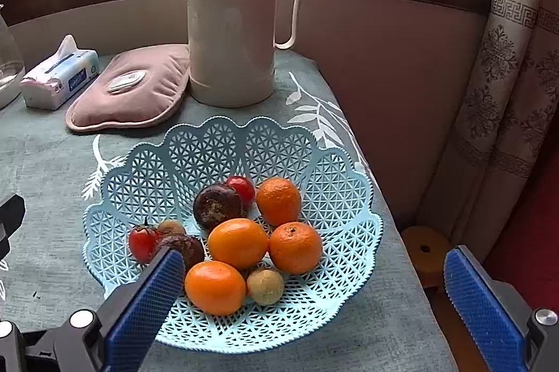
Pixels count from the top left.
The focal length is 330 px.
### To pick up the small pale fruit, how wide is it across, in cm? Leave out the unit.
2.6

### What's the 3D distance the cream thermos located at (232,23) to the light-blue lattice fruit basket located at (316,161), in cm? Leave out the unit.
21.0

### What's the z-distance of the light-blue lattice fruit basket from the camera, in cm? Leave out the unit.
28.8

